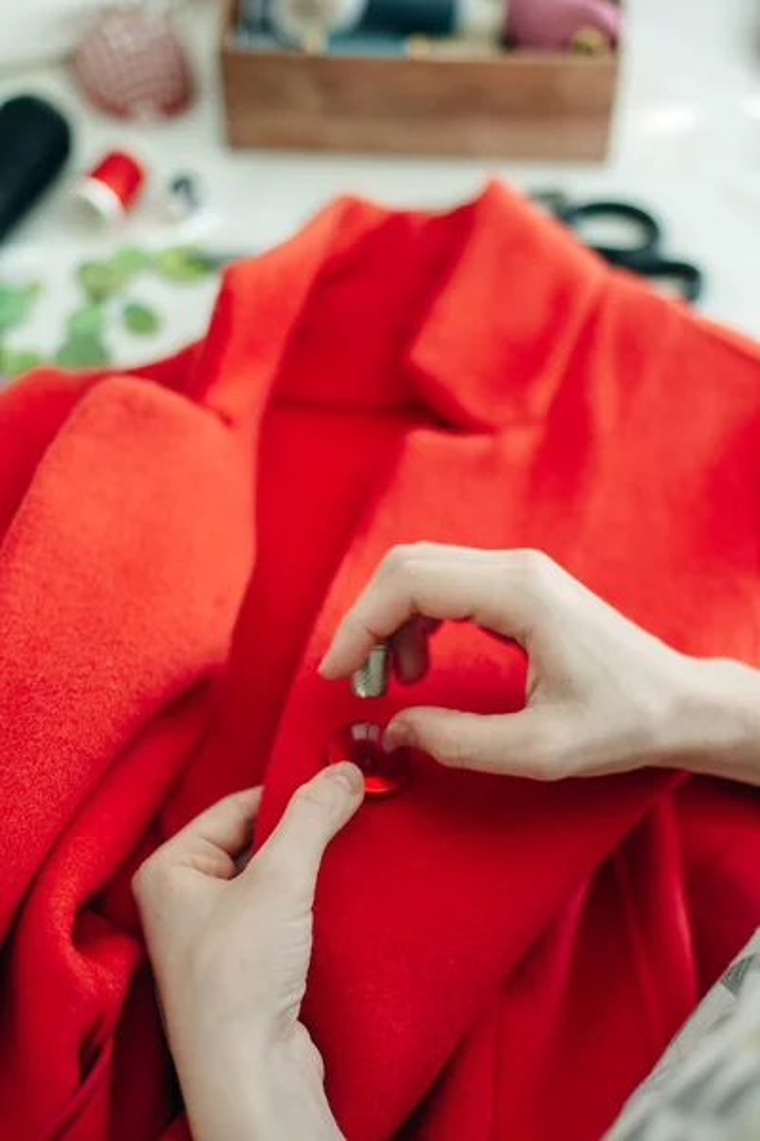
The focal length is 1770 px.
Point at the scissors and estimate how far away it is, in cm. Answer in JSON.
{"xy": [639, 242], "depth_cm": 106.0}
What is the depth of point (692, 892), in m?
0.774
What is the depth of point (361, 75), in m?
1.032
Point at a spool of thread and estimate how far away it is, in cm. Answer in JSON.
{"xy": [111, 187], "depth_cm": 104.9}
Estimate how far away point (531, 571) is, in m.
0.734
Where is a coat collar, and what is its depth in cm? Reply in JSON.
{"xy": [405, 312], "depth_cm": 89.4}
